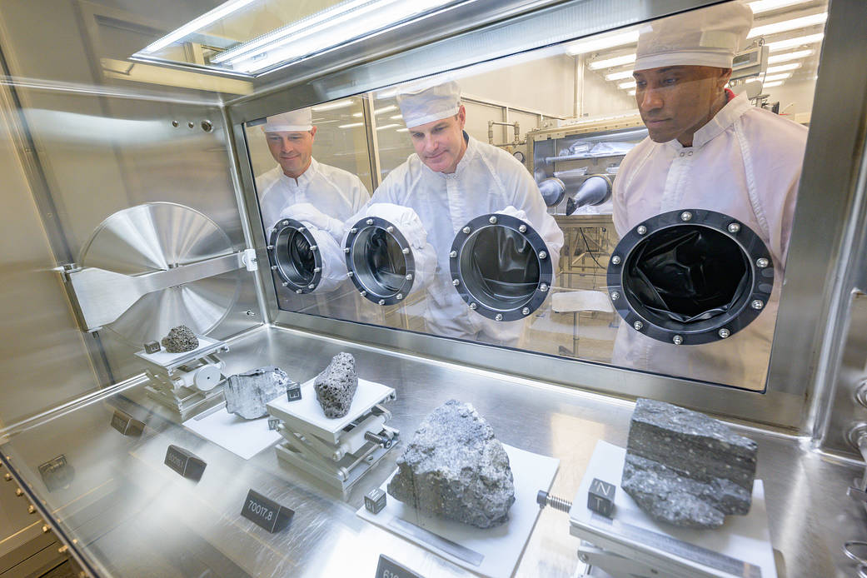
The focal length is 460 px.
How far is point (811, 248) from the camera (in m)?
0.944
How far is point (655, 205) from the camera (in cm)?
106.9
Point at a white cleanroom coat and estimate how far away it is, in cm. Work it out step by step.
Location: (732, 188)
Edges: (695, 378), (737, 97)
Span in the image = √((737 − 695)² + (378 − 97)²) = 284 px
True span ≈ 62.0 cm
Depth = focal length × true span / span in the image = 460 × 62.0 / 284 = 100.4 cm
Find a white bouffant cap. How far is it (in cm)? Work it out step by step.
Location: (427, 102)
Edges: (397, 105), (460, 97)
Span in the image = √((460 − 397)² + (105 − 97)²) = 64 px
True span ≈ 17.7 cm
Depth = focal length × true span / span in the image = 460 × 17.7 / 64 = 127.2 cm
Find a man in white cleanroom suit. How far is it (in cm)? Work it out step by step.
Location: (460, 198)
Edges: (434, 87), (490, 341)
Span in the image = √((490 − 434)² + (341 − 87)²) = 260 px
True span ≈ 76.0 cm
Depth = focal length × true span / span in the image = 460 × 76.0 / 260 = 134.5 cm
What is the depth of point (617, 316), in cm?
117.5
